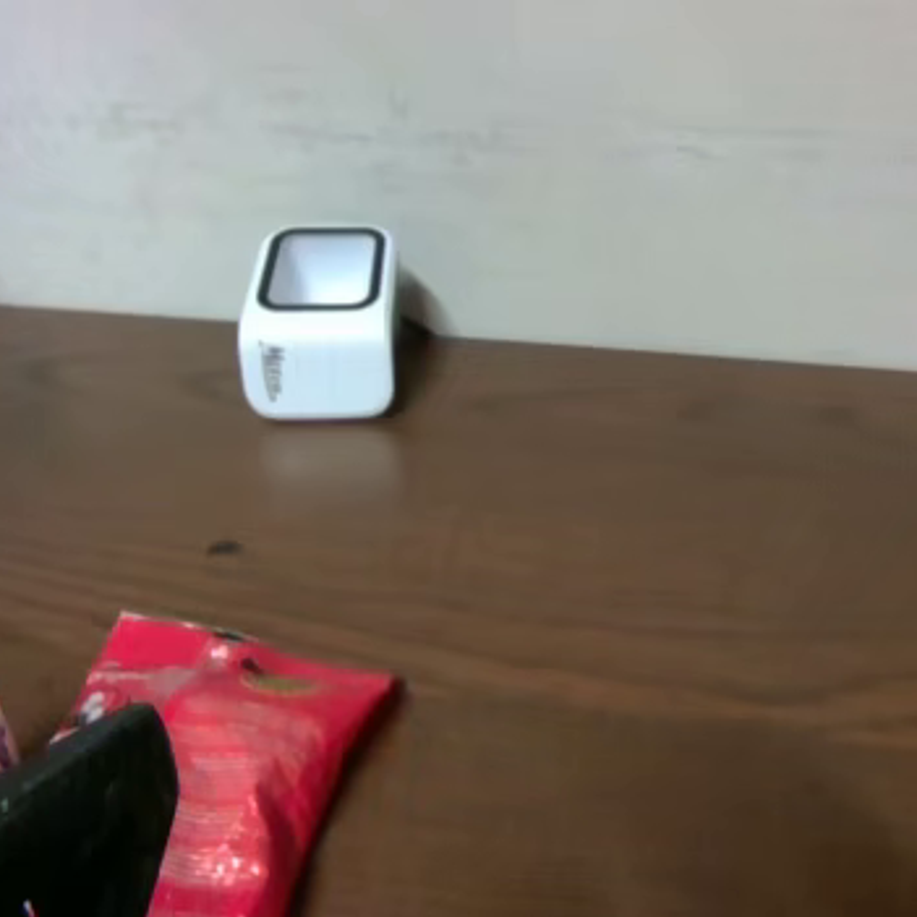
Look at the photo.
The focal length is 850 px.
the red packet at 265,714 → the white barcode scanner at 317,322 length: 26.9 centimeters
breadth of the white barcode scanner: 8.8 centimeters
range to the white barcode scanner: 47.8 centimeters
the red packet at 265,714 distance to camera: 26.8 centimeters
